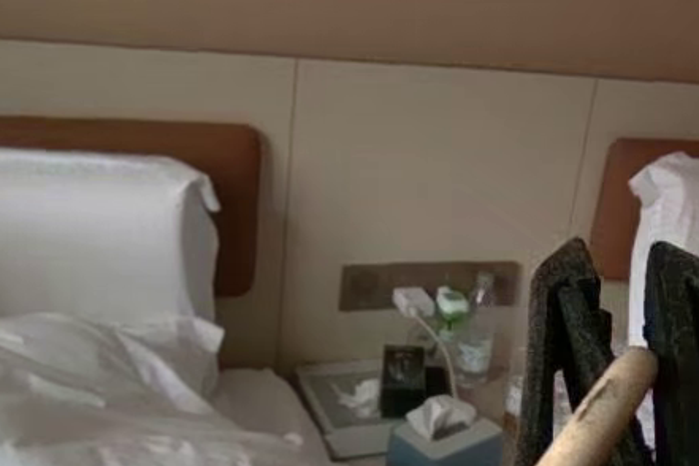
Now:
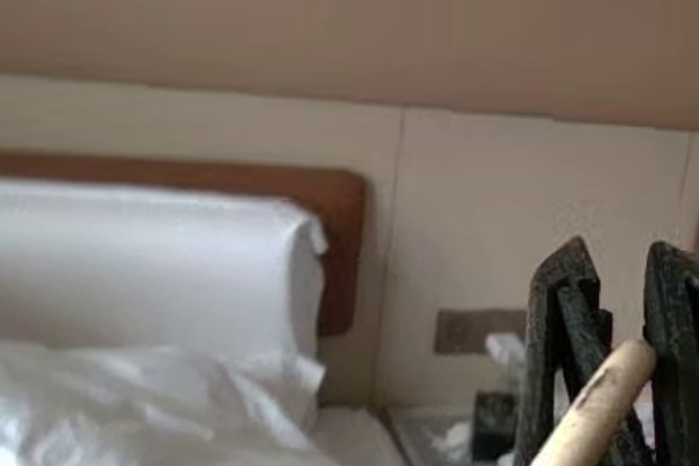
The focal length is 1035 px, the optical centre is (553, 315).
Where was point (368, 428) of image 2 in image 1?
[274, 389]
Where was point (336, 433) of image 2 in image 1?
[239, 395]
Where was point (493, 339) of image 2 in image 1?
[400, 294]
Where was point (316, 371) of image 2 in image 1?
[215, 333]
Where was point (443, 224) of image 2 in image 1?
[342, 178]
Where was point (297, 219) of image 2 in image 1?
[186, 177]
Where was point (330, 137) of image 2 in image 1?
[219, 91]
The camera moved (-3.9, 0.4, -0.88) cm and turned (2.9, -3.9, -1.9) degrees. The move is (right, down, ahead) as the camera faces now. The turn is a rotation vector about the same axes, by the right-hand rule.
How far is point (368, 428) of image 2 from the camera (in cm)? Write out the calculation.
In image 1: (274, 389)
Lens distortion: small
Without the rotation = (274, 389) rotated by (-2.9, 3.9, 1.9) degrees = (344, 432)
Disparity in x = 344 − 368 = -24 px
Pixels from centre = 344 − 553 = -209 px
Depth = (focal length × move right − pixels from centre × move ahead) / disparity = (1035 × (-3.9) − (-209) × (-0.88)) / (-24) = (-4036.5 − 183.92) / (-24) = -4220.42 / (-24) = 175.9 cm
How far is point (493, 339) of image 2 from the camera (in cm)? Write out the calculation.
In image 1: (400, 294)
Lens distortion: small
Without the rotation = (400, 294) rotated by (-2.9, 3.9, 1.9) degrees = (471, 343)
Disparity in x = 471 − 493 = -22 px
Pixels from centre = 471 − 553 = -82 px
Depth = (focal length × move right − pixels from centre × move ahead) / disparity = (1035 × (-3.9) − (-82) × (-0.88)) / (-22) = (-4036.5 − 72.16) / (-22) = -4108.66 / (-22) = 186.8 cm
